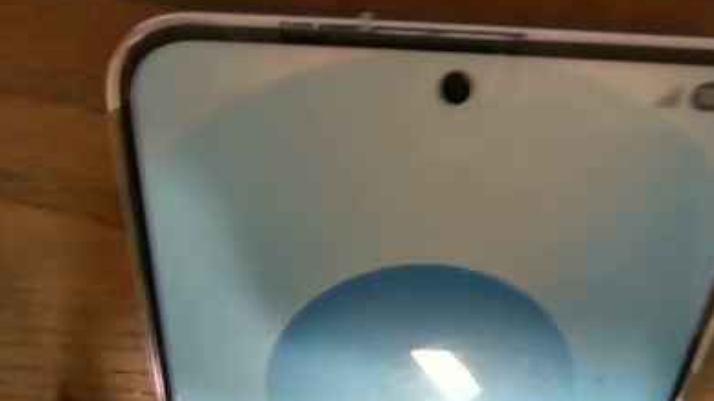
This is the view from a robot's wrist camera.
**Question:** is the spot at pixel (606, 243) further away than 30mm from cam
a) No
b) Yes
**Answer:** b) Yes

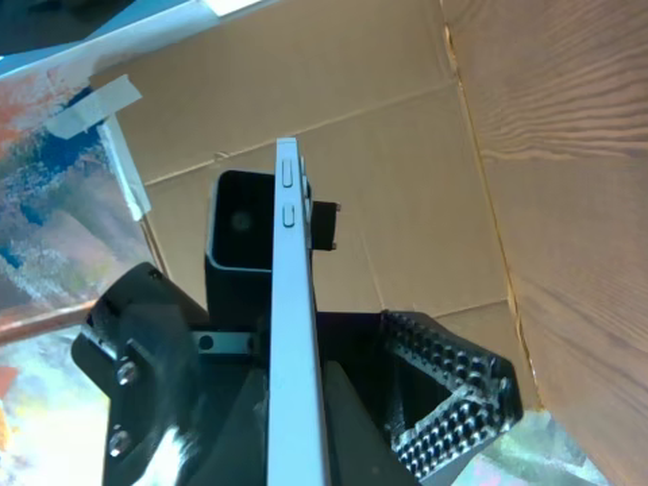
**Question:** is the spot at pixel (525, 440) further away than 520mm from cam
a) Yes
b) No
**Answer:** a) Yes

